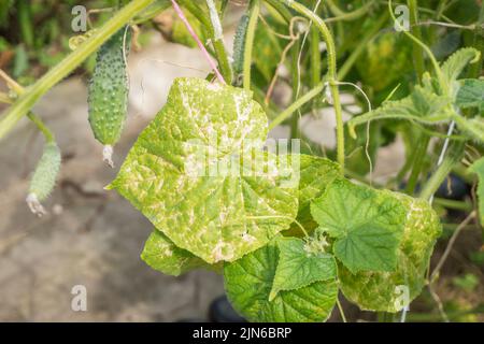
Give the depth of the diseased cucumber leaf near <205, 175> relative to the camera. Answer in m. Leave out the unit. 0.704
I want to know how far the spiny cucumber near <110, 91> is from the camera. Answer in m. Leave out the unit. 0.731
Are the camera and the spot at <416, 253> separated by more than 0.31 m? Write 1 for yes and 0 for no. 1
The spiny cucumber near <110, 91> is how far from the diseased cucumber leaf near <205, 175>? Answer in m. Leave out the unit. 0.093
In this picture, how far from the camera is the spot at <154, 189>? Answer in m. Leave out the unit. 0.715
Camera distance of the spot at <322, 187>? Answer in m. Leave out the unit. 0.733
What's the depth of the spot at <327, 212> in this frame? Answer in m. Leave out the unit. 0.726
